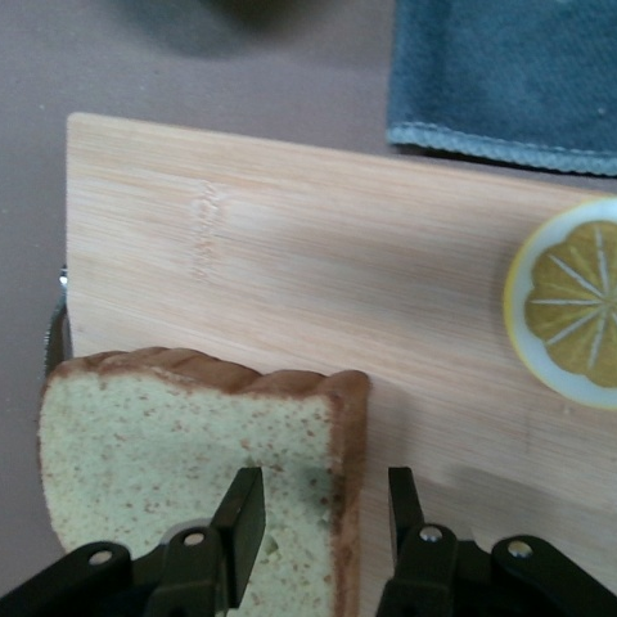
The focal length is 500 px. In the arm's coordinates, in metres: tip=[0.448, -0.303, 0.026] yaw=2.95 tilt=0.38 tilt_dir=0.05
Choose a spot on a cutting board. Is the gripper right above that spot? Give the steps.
Cutting board: at (268, 256)
Where the gripper would land: (325, 490)
Gap right in the picture: about -0.028 m
Gap up in the picture: about 0.075 m
Picture right, in the arm's axes = (cos(yaw), sin(yaw)) = (cos(2.95), sin(2.95)) = (-0.982, 0.190)
Picture up, in the arm's axes = (-sin(yaw), cos(yaw)) = (-0.190, -0.982)
Move = gap right * picture right + gap up * picture up = -0.028 * (-0.982, 0.190) + 0.075 * (-0.190, -0.982) = (0.013, -0.079) m
New position = tip + move = (0.448, -0.303) + (0.013, -0.079) = (0.461, -0.382) m
Distance to move = sqrt(0.013^2 + (-0.079)^2) = 0.080 m
Lined up (within 0.02 m)? 0.080 >= 0.02, so no
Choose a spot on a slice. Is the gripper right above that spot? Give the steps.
Slice: at (147, 436)
Where the gripper would land: (325, 490)
Gap right in the picture: about -0.074 m
Gap up in the picture: about 0.007 m
Picture right, in the arm's axes = (cos(yaw), sin(yaw)) = (cos(2.95), sin(2.95)) = (-0.982, 0.190)
Picture up, in the arm's axes = (-sin(yaw), cos(yaw)) = (-0.190, -0.982)
Move = gap right * picture right + gap up * picture up = -0.074 * (-0.982, 0.190) + 0.007 * (-0.190, -0.982) = (0.071, -0.021) m
New position = tip + move = (0.448, -0.303) + (0.071, -0.021) = (0.519, -0.324) m
Distance to move = sqrt(0.071^2 + (-0.021)^2) = 0.074 m
Lined up (within 0.02 m)? 0.074 >= 0.02, so no
